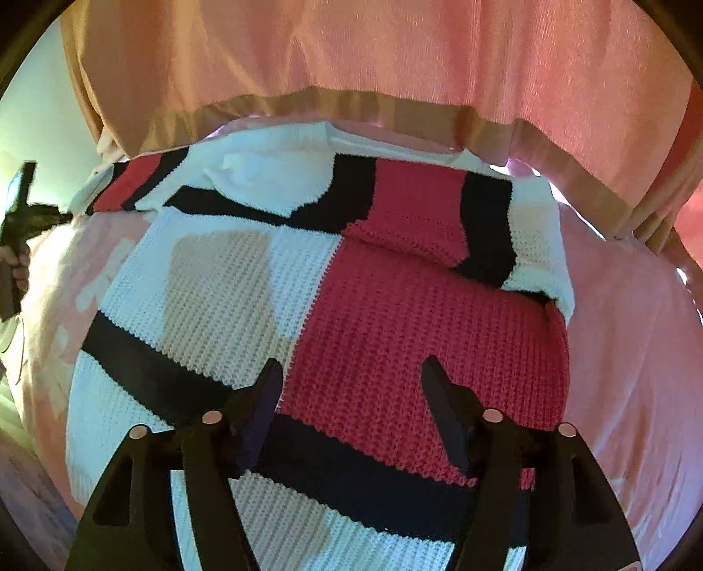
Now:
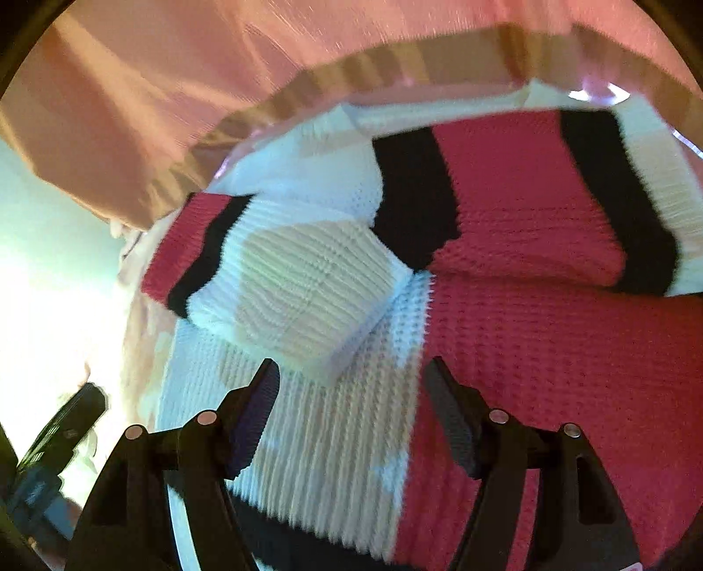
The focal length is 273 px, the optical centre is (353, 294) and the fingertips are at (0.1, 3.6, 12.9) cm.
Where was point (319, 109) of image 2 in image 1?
[308, 119]
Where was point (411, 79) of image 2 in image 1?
[381, 122]
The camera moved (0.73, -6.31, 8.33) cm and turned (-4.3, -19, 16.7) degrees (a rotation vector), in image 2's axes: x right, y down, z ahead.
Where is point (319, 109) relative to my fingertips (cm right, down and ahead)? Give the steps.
Match in image 1: (308, 119)
Lens distortion: too large to triangulate
Estimated depth ≈ 24.6 cm
Right of the camera ≈ -3.8 cm
Down from the camera ≈ -20.2 cm
From the fingertips = (right, down, depth) − fingertips = (-3.8, -20.2, 24.6) − (0.1, 3.6, 12.9) = (-3.9, -23.8, 11.7) cm
Is that point where the fingertips would close? no
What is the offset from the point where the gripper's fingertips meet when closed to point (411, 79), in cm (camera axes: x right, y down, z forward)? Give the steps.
Match in image 1: (381, 122)
Lens distortion: too large to triangulate
Estimated depth ≈ 20.6 cm
Right of the camera ≈ 5.8 cm
Down from the camera ≈ -21.7 cm
From the fingertips = (right, down, depth) − fingertips = (5.8, -21.7, 20.6) − (0.1, 3.6, 12.9) = (5.7, -25.3, 7.7) cm
Is that point where the fingertips would close? no
